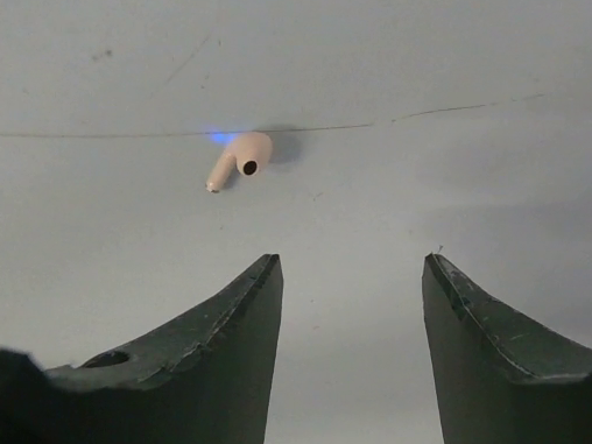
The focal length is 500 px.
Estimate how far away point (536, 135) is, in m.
0.21
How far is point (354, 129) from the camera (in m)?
0.20
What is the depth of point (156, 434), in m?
0.06
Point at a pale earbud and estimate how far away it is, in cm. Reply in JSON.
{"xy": [245, 156], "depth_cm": 19.0}
